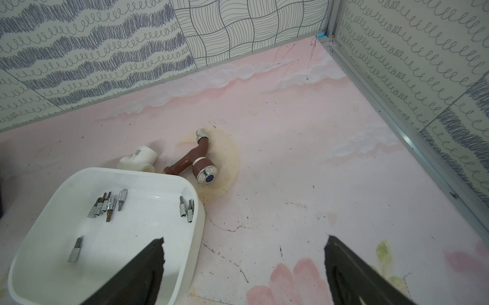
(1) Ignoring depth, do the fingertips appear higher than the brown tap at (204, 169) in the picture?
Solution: No.
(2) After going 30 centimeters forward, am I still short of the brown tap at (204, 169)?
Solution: No.
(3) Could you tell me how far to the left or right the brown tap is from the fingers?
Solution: Left 6.3 centimeters.
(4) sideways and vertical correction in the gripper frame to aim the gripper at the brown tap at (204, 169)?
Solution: Left 6.3 centimeters, down 6.6 centimeters.
